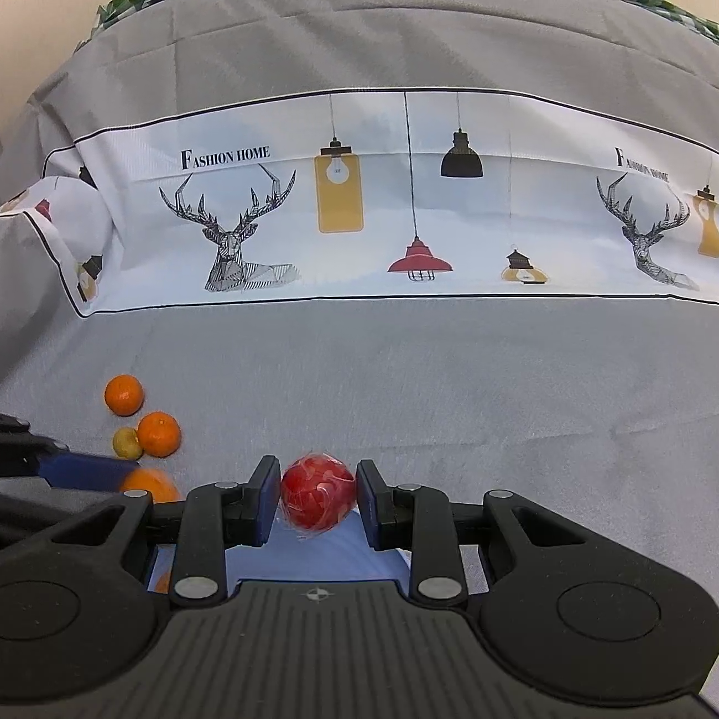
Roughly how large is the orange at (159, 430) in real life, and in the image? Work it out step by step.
Real span ~ 3.8 cm
Edges: (159, 411), (159, 457)
Apparent span = 457 - 411 = 46 px
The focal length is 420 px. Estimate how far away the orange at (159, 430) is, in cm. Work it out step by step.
Depth = focal length * real span / apparent span = 420 * 3.8 / 46 = 34.7 cm
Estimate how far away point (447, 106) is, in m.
0.442
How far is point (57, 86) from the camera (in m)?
0.456
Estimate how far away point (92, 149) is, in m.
0.492
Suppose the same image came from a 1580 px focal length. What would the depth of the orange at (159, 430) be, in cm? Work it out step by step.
Depth = focal length * real span / apparent span = 1580 * 3.8 / 46 = 130.5 cm
